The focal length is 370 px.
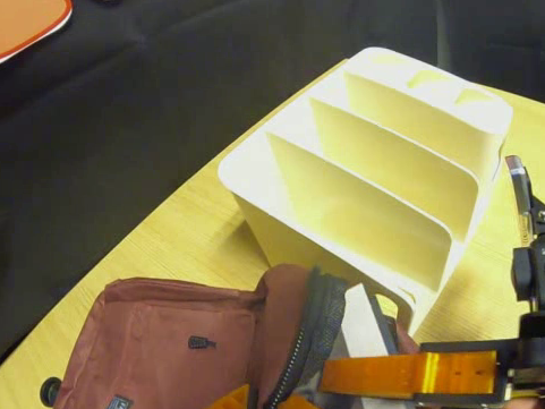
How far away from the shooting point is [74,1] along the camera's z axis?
0.310 metres

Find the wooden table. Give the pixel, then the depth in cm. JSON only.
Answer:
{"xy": [205, 220], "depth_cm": 59.3}

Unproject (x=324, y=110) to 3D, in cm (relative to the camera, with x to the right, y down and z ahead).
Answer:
(6.6, -13.5, 44.1)

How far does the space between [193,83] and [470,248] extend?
49.3 cm

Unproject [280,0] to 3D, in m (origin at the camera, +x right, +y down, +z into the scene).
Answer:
(0.022, -0.437, 0.581)

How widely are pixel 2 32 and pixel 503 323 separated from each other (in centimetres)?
67.5

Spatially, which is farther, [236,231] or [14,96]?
[236,231]

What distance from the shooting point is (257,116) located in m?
0.712

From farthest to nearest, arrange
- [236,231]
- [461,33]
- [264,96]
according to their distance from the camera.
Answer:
1. [461,33]
2. [264,96]
3. [236,231]

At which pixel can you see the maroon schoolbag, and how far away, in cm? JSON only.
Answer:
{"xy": [160, 367], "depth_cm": 34.3}

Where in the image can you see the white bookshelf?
(375, 175)

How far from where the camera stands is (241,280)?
19.57 inches

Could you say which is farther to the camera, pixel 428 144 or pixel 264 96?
pixel 264 96

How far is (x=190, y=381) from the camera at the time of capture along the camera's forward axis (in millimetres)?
334

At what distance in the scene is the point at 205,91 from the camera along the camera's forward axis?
572 mm

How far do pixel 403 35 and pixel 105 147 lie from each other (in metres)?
0.955

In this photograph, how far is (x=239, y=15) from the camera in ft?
1.749

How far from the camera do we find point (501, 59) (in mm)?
942

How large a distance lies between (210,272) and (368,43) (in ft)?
2.639

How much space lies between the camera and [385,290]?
29.7 centimetres
